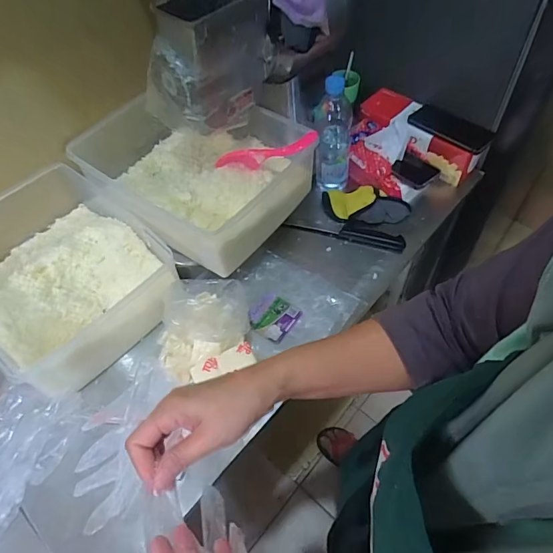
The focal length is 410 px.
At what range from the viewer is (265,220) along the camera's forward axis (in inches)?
28.30

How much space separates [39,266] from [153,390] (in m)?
0.34

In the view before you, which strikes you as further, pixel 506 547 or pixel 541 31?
pixel 541 31

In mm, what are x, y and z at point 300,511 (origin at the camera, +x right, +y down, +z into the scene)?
(69, 668, 1174)

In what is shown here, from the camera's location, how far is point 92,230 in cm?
78.6

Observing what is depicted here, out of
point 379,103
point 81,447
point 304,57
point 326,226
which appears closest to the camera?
point 81,447

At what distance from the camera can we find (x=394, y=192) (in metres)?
0.82

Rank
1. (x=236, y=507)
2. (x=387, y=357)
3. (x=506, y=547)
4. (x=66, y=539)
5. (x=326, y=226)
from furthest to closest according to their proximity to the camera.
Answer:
1. (x=236, y=507)
2. (x=326, y=226)
3. (x=66, y=539)
4. (x=387, y=357)
5. (x=506, y=547)

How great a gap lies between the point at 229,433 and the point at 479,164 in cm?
82.9

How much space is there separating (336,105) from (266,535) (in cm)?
111.1

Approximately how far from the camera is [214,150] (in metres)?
0.85

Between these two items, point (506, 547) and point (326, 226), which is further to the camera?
point (326, 226)

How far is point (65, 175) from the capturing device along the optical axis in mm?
798

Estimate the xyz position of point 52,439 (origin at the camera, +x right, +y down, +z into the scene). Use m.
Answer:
(-0.329, 0.239, 0.606)

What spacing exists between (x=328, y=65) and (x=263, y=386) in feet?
2.18

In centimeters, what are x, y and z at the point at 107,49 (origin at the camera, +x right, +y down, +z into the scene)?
(-34.3, -46.0, 83.7)

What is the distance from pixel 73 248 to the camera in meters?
0.77

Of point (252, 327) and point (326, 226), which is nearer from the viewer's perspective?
point (252, 327)

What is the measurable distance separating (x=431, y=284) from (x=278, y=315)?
2.232ft

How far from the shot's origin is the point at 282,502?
1156mm

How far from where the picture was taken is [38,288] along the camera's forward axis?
71.4 centimetres

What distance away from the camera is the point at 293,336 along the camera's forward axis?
2.256ft

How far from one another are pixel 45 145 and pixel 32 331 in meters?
0.34
